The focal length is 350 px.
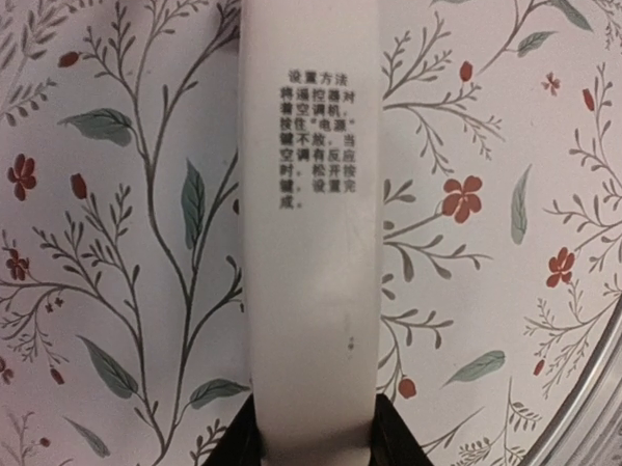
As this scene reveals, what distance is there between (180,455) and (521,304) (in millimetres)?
161

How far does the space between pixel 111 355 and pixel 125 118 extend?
8.9 cm

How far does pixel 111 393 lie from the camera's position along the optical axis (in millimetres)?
120

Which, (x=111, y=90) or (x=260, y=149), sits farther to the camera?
(x=111, y=90)

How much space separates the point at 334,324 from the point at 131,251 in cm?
8.1

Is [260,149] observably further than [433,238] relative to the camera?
No

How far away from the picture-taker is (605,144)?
0.125 meters

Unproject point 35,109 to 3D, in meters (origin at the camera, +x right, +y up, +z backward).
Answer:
(-0.106, 0.047, -0.102)

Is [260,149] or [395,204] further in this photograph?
[395,204]

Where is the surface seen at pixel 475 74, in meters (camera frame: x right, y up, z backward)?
(0.062, 0.060, -0.115)

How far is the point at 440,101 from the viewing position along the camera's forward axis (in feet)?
0.379

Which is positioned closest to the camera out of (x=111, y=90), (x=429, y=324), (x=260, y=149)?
(x=260, y=149)

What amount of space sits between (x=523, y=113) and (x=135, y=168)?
148mm

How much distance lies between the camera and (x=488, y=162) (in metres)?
0.120

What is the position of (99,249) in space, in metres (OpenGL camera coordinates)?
(-0.076, -0.006, -0.112)

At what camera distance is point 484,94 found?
11.7 cm

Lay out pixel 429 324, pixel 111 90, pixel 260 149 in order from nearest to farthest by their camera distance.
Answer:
pixel 260 149, pixel 111 90, pixel 429 324

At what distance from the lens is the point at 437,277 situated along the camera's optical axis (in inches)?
4.91

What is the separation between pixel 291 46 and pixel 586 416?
0.240 meters

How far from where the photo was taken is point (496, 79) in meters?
0.116

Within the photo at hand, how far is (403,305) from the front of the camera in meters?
0.125

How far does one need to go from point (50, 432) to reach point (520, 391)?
228 millimetres

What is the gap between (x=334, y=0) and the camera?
62 millimetres
